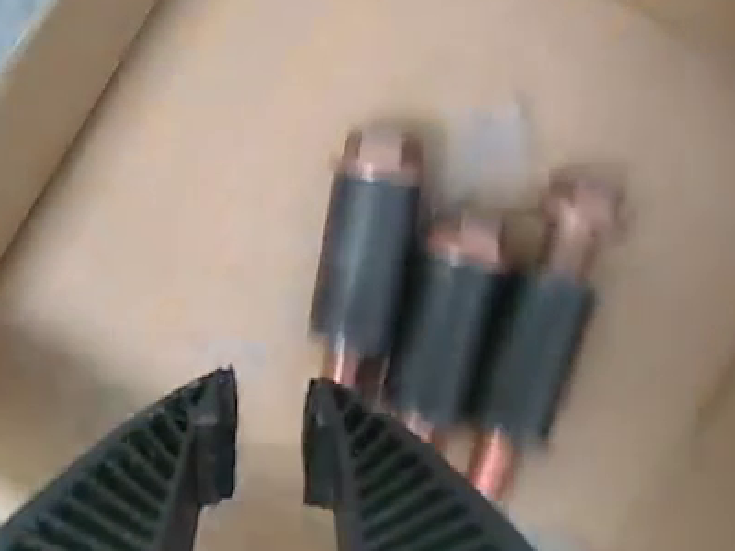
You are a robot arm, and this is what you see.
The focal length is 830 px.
What's the z-distance of the spot at pixel x=305, y=166 from the camera?
1) 8.7 cm
2) 12.5 cm
3) 6.0 cm
4) 18.2 cm
4
Is the spot at pixel x=427, y=366 less than 7 cm from the camera?
1) Yes
2) No
2
If I'm looking through this camera, how far away is the spot at pixel x=129, y=50?
1) 9.0 cm
2) 69.3 cm
3) 17.7 cm
4) 35.1 cm
3
